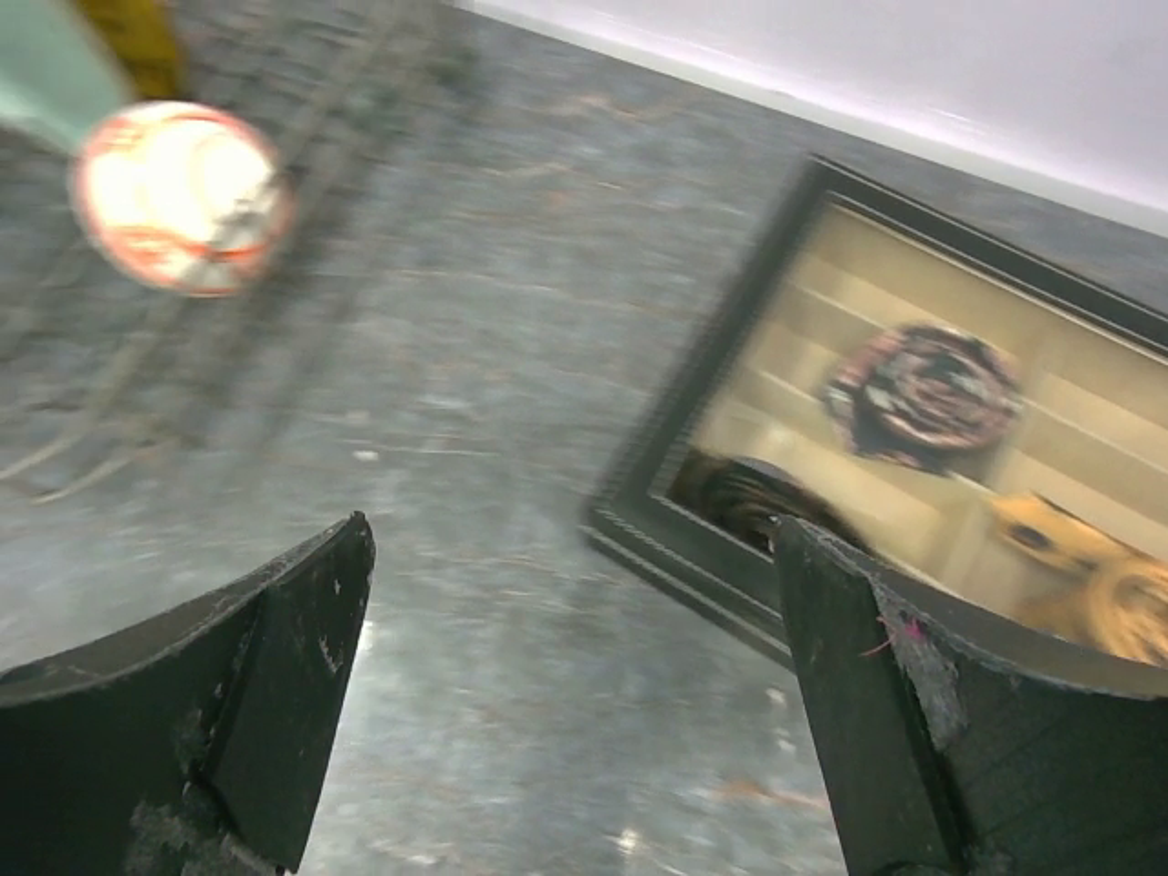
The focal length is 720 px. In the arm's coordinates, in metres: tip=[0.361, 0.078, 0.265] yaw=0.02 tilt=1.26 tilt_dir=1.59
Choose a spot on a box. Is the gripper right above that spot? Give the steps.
Box: pixel (665, 500)
Spot straight below the gripper: (580, 659)
Gap right in the image ≈ 0.040 m
Gap up in the image ≈ 0.062 m
Image right, in the arm's axes = (cos(yaw), sin(yaw)) = (cos(0.02), sin(0.02)) = (1.000, 0.020)
Image up, in the arm's axes = (-sin(yaw), cos(yaw)) = (-0.020, 1.000)
Move = gap right × image right + gap up × image up = 0.040 × (1.000, 0.020) + 0.062 × (-0.020, 1.000) = (0.039, 0.063) m
Target = tip + move = (0.361, 0.078) + (0.039, 0.063) = (0.400, 0.141) m
Length of the move = √(0.039² + 0.063²) = 0.074 m
Lined up (within 0.02 m)? 0.074 ≥ 0.02, so no
